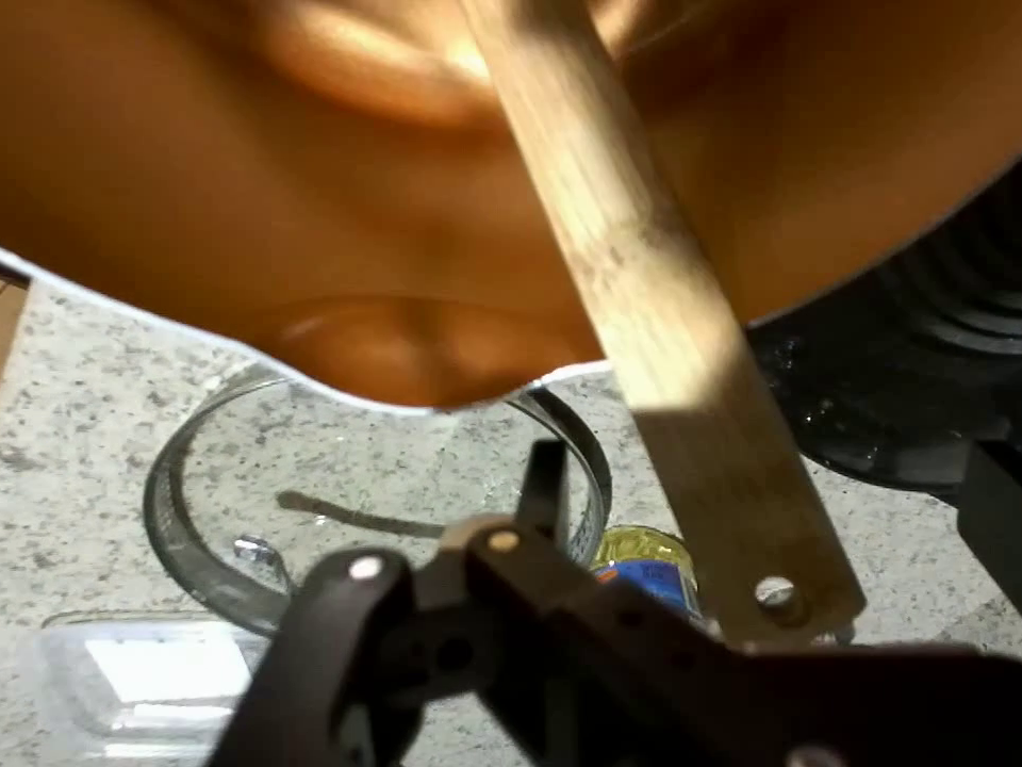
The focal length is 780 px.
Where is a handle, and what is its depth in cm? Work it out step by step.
Location: (746, 507)
Edge pixels: (598, 337), (718, 283)
Apparent span = sqrt((718 - 598)**2 + (337 - 283)**2) = 132 px
Real span ~ 2.3 cm
Distance = focal length * real span / apparent span = 780 * 2.3 / 132 = 13.6 cm
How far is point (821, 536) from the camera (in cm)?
12.6
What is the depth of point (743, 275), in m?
0.158
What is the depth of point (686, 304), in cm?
13.2
